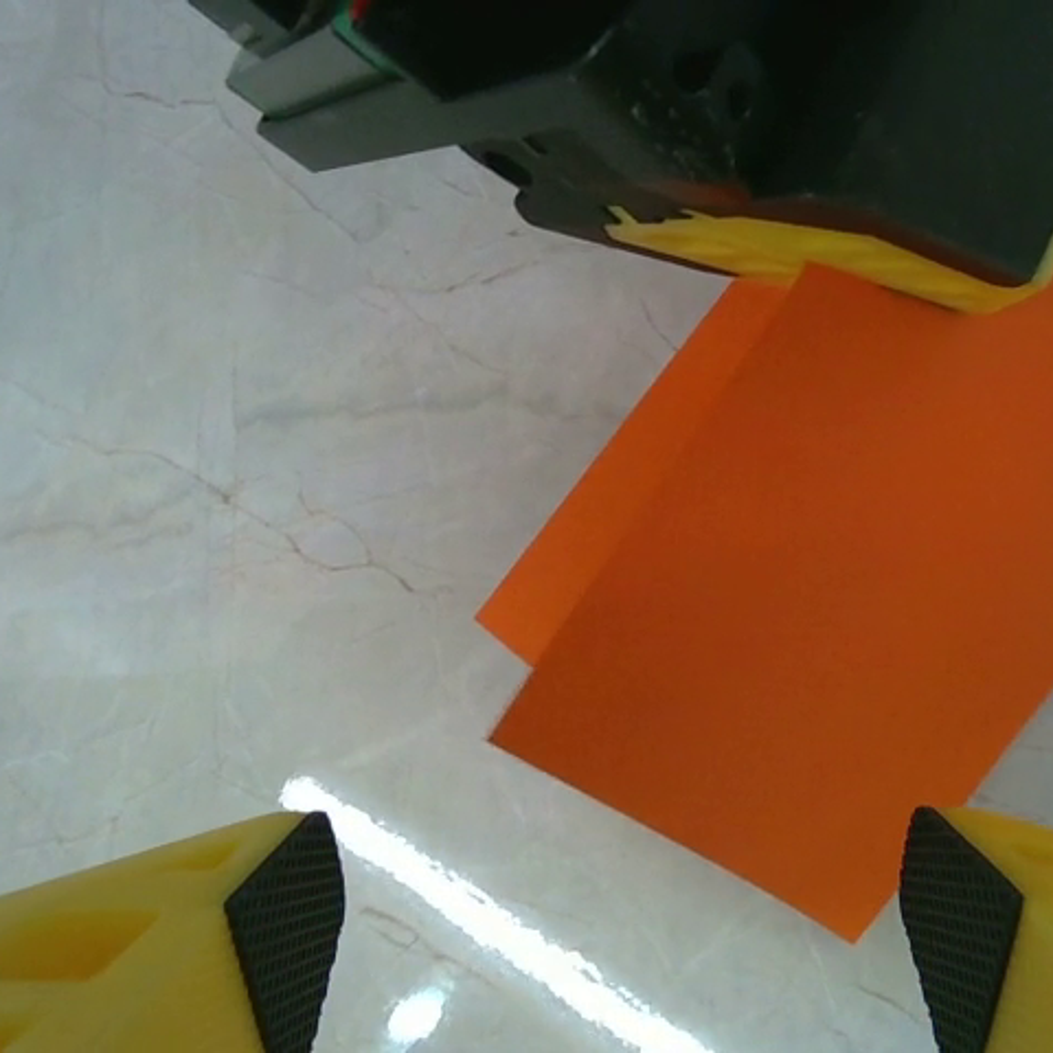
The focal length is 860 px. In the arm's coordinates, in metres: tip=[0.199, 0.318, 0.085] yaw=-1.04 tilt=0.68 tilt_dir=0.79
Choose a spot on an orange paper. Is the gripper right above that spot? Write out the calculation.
Orange paper: pixel (907, 514)
Going straight down, the gripper lands at: (651, 826)
Offset right in the picture: about 0.035 m
Offset up in the picture: about 0.042 m
Picture right, in the arm's axes = (cos(yaw), sin(yaw)) = (cos(-1.04), sin(-1.04)) = (0.506, -0.862)
Picture up, in the arm's axes = (-sin(yaw), cos(yaw)) = (0.862, 0.506)
Move = offset right * picture right + offset up * picture up = 0.035 * (0.506, -0.862) + 0.042 * (0.862, 0.506) = (0.054, -0.009) m
Target = tip + move = (0.199, 0.318) + (0.054, -0.009) = (0.253, 0.309) m
Distance to move = sqrt(0.054^2 + (-0.009)^2) = 0.055 m
Lined up (within 0.02 m)? 0.055 >= 0.02, so no
